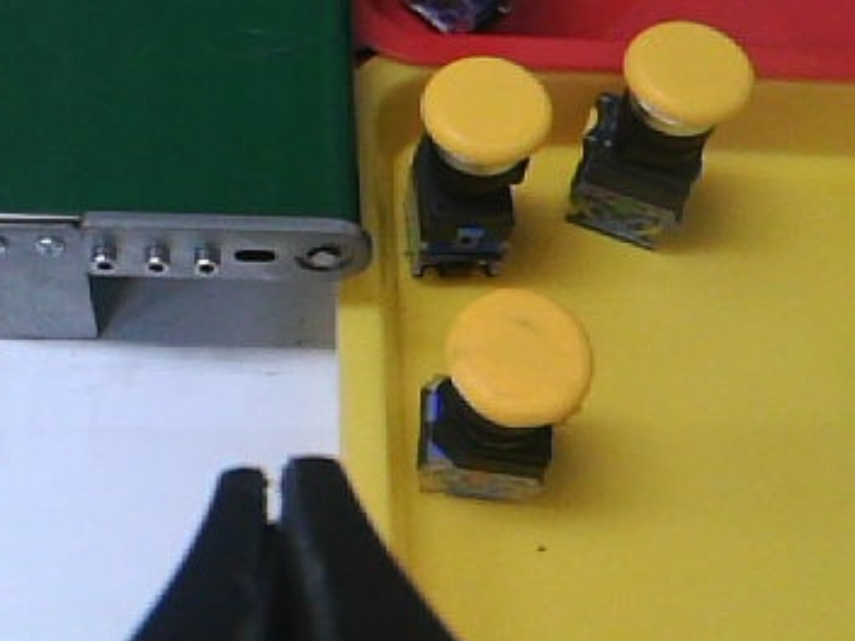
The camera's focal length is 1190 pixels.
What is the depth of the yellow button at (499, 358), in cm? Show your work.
Actual size ≈ 3.7 cm
Endpoints: (445, 358), (591, 358)
Apparent size = 591 - 445 = 146 px
Depth = focal length · actual size / apparent size = 1190 · 3.7 / 146 = 30.2 cm
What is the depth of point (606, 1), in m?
0.465
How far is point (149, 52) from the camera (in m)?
0.356
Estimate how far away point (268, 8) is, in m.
0.368
